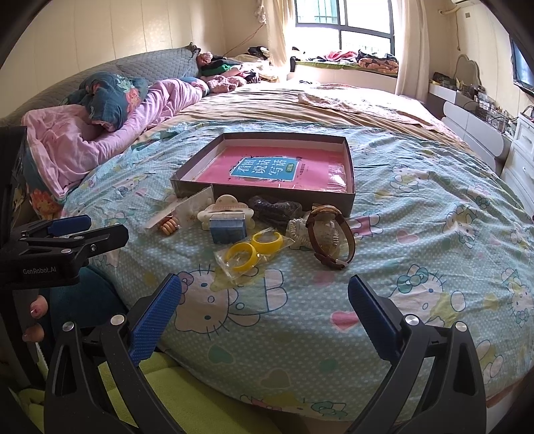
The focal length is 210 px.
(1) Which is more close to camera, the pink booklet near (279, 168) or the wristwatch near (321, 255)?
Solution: That's the wristwatch.
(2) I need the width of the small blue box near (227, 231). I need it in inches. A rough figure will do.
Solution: Looks like 2 inches.
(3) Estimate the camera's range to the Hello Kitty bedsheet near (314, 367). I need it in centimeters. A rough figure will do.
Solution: Somewhere near 15 centimeters.
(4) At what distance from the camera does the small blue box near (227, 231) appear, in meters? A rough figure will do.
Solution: It's roughly 0.25 meters from the lens.
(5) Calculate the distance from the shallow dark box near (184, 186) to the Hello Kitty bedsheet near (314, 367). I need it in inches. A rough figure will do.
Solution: About 13 inches, straight-line.
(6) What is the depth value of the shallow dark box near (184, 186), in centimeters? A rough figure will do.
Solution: The shallow dark box near (184, 186) sits about 33 centimeters away.
